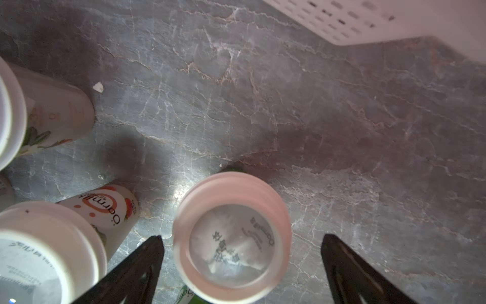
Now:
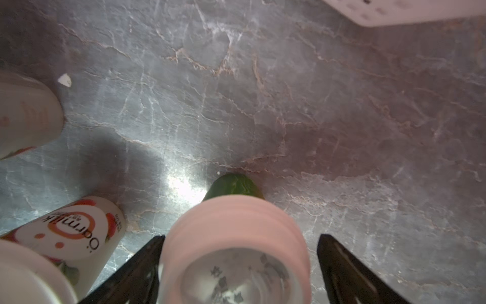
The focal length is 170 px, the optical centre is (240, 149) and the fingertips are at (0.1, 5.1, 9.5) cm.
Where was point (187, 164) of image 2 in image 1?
[194, 157]
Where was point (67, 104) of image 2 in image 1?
[99, 106]
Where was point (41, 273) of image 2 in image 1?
[83, 230]
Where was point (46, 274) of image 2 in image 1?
[86, 231]
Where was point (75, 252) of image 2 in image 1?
[103, 222]
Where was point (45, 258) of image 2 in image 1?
[85, 220]
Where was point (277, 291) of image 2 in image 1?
[265, 250]
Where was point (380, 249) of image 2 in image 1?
[366, 238]
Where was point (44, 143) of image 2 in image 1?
[78, 138]
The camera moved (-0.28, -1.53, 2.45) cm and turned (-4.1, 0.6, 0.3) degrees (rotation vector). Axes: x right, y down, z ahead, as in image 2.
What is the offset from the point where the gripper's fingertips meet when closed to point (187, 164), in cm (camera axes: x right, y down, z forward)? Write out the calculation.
In image 1: (194, 157)
Lens distortion: small
Without the rotation = (194, 157) rotated by (4.1, -0.6, -0.3) degrees = (192, 145)
Shift in y = 145 - 164 = -19 px
Pixels from centre = 145 - 149 = -4 px
Depth = (focal length · move down - pixels from centre · move ahead) / shift = (170 · (-1.53) - (-4) · 2.45) / (-19) = (-260.1 - (-9.8)) / (-19) = -250.3 / (-19) = 13.2 cm
Right of the camera = (x - centre x) · depth / focal length = (187 - 240) · 13.2 / 170 = -4.1 cm
Down from the camera = (y - centre y) · depth / focal length = (164 - 149) · 13.2 / 170 = 1.2 cm
Offset = (right, down, depth) - fingertips = (-4.1, 1.2, 13.2) - (0.1, 5.1, 9.5) = (-4.2, -3.9, 3.7) cm
If I closed now, would that point be between the fingertips? no
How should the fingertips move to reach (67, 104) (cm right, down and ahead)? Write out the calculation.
In image 1: (99, 106)
Lens distortion: small
Without the rotation = (99, 106) rotated by (4.1, -0.6, -0.3) degrees = (93, 93)
Shift in x = 93 - 67 = 26 px
Pixels from centre = 93 - 240 = -147 px
Depth = (focal length · move right - pixels from centre · move ahead) / shift = (170 · (-0.28) - (-147) · 2.45) / 26 = (-47.6 - (-360.15)) / 26 = 312.55 / 26 = 12.0 cm
Right of the camera ≈ -12.2 cm
Down from the camera ≈ -2.9 cm
Offset = (right, down, depth) - fingertips = (-12.2, -2.9, 12.0) - (0.1, 5.1, 9.5) = (-12.3, -8.0, 2.5) cm
If I closed now, would that point be between the fingertips? no
